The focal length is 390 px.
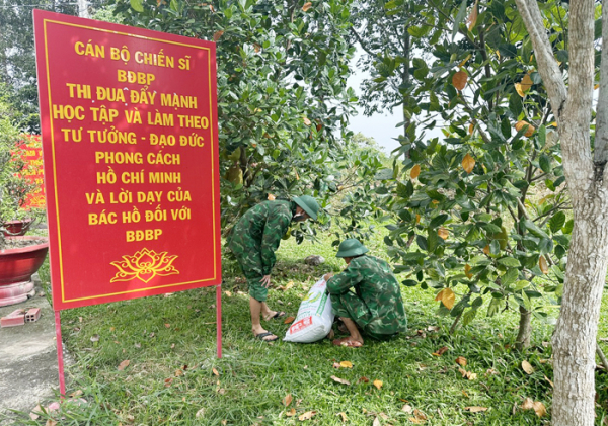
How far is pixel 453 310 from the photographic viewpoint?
2.75 metres

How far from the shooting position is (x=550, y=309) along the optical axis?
4.33 m

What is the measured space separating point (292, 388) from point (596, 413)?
1.95 metres

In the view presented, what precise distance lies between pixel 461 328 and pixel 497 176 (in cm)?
174

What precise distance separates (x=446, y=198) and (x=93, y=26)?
264 cm

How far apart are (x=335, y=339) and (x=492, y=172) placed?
2055 mm

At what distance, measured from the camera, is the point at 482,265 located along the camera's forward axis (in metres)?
2.50

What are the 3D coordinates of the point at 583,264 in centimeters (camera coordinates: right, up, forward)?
(135, -25, 190)

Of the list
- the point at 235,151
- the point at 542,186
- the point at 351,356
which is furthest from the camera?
the point at 542,186

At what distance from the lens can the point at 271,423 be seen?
249 centimetres

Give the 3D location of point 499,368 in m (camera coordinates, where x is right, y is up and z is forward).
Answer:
(1.47, -1.18, 2.96)

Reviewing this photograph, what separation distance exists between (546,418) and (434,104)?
211 centimetres

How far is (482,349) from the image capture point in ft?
10.7

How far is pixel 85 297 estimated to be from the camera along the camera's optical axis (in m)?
2.75

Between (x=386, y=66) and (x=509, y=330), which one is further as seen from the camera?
(x=509, y=330)

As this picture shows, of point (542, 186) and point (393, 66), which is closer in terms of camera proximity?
point (393, 66)

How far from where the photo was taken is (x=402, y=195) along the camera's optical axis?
2814 millimetres

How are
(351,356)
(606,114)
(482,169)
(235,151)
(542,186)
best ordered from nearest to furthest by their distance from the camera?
(606,114) → (482,169) → (351,356) → (235,151) → (542,186)

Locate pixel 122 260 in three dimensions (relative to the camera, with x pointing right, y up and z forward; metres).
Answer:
(-1.32, -0.35, 2.85)

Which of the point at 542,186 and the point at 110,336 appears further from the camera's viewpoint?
the point at 542,186

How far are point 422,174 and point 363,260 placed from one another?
1.01 meters

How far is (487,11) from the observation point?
8.09 ft

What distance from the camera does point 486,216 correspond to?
97.5 inches
